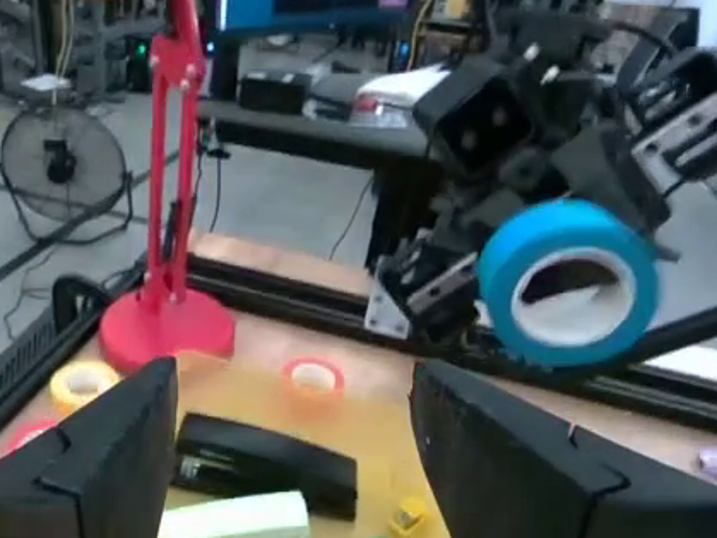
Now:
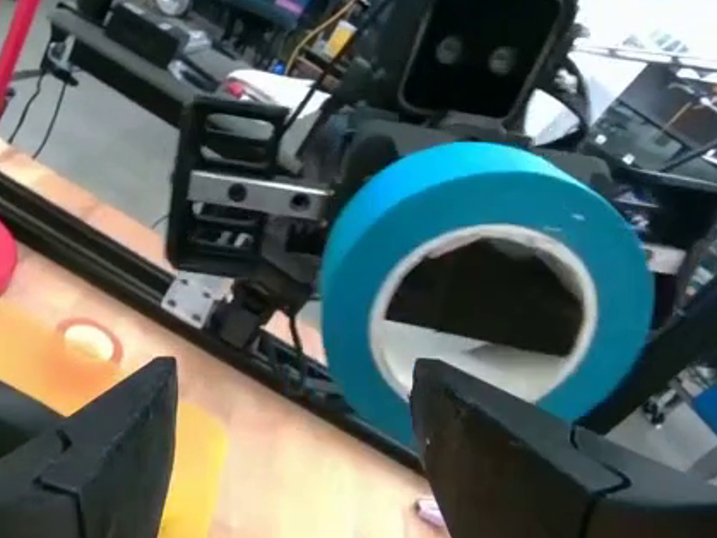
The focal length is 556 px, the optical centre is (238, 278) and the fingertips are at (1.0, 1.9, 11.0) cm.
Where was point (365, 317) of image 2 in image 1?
[509, 311]
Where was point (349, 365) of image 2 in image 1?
[512, 339]
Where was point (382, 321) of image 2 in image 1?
[521, 307]
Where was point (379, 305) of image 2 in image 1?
[515, 303]
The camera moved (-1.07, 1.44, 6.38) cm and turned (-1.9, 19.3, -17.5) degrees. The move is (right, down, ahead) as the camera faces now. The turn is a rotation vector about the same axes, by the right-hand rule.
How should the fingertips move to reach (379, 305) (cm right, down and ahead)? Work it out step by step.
Match in image 1: (515, 303)
Lens distortion: small
With the camera's turn undone = (515, 303) rotated by (1.9, -19.3, 17.5) degrees = (295, 330)
Parallax in x = 295 − 379 = -84 px
Pixels from centre = 295 − 238 = 57 px
Depth = (focal length × move right − pixels from centre × move ahead) / parallax = (556 × (-1.07) − 57 × 6.38) / (-84) = (-594.92 − 363.66) / (-84) = -958.58 / (-84) = 11.4 cm
Right of the camera = (x − centre x) × depth / focal length = (379 − 238) × 11.4 / 556 = 2.9 cm
Down from the camera = (y − centre y) × depth / focal length = (305 − 278) × 11.4 / 556 = 0.6 cm
From the fingertips = (right, down, depth) − fingertips = (2.9, 0.6, 11.4) − (1.0, 1.9, 11.0) = (1.9, -1.3, 0.4) cm
Between the fingers? maybe
